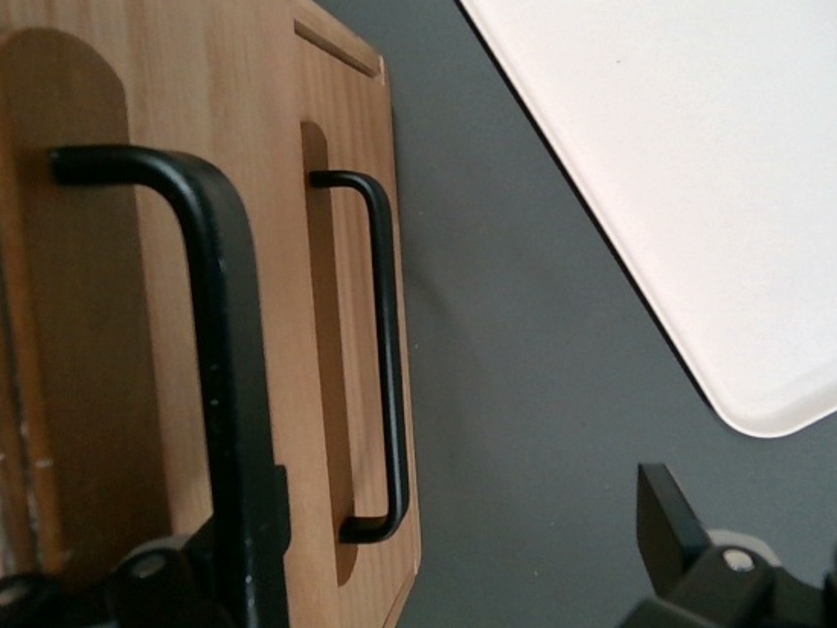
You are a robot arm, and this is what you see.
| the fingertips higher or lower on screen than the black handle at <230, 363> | lower |
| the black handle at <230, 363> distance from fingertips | 71 mm |
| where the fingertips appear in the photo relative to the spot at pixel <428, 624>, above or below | above |
